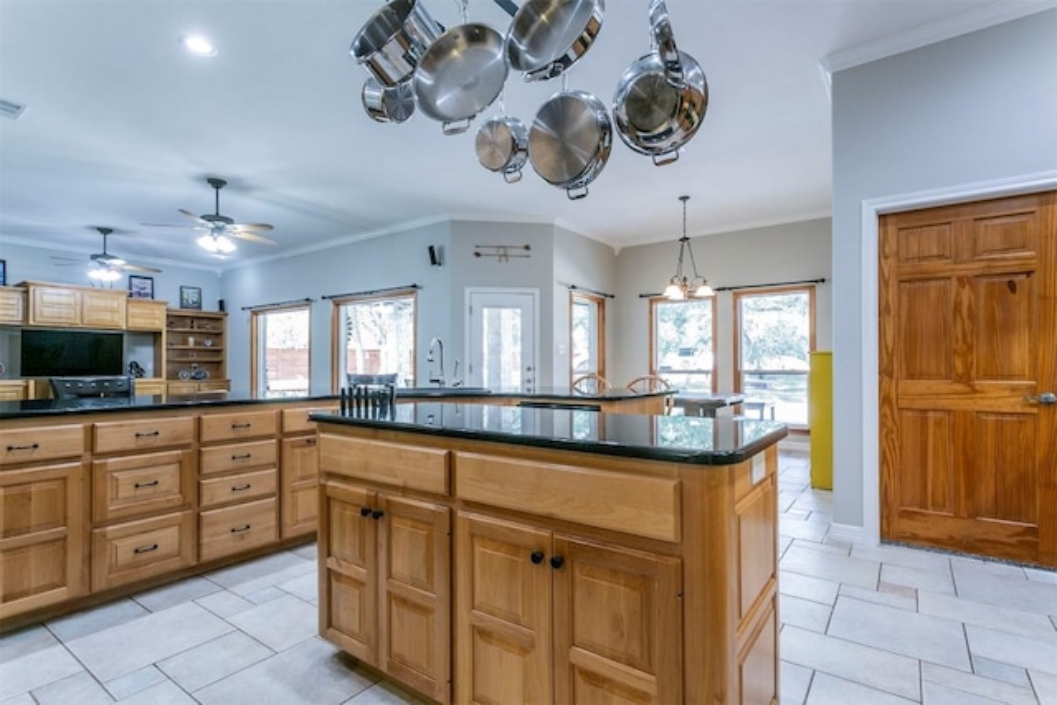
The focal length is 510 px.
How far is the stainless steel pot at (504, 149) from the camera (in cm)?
227.7
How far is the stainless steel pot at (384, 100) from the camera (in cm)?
206.2
